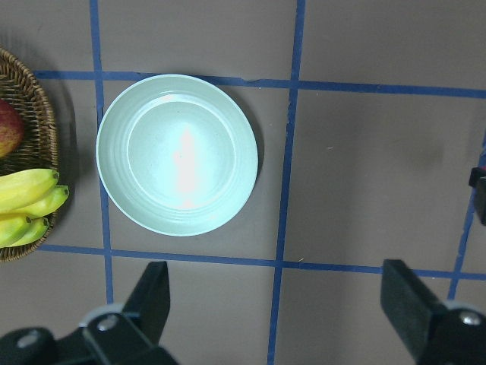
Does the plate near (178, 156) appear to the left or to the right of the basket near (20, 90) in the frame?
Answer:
right
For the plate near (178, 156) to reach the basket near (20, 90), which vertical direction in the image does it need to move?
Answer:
up
